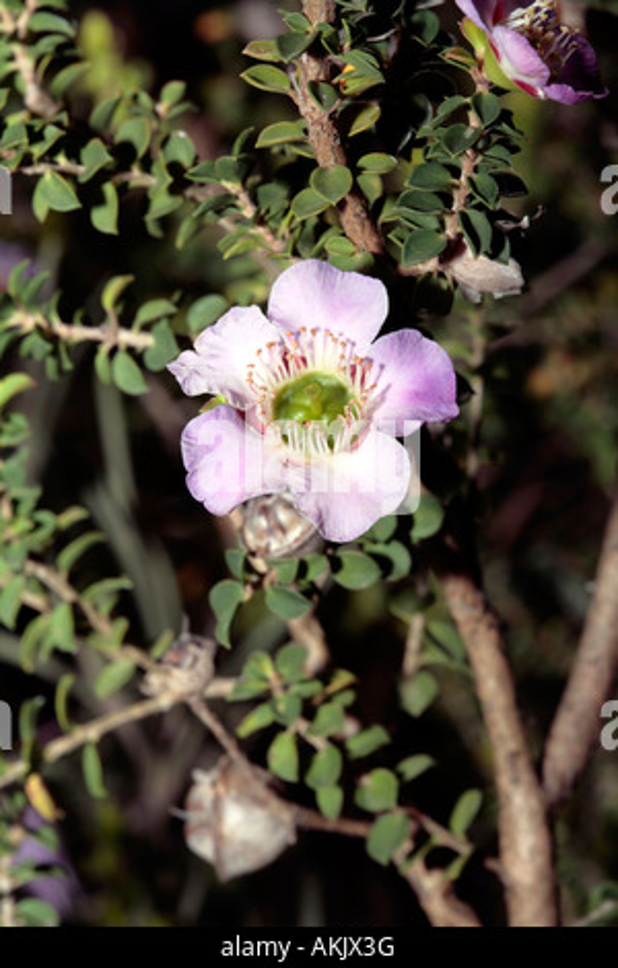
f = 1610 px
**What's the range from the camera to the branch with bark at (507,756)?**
7.5in

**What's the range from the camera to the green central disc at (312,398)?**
6.7in

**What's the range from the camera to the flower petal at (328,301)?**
6.1in

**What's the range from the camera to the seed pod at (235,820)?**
7.4in

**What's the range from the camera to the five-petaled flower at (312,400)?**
6.7in

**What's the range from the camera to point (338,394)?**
6.6in

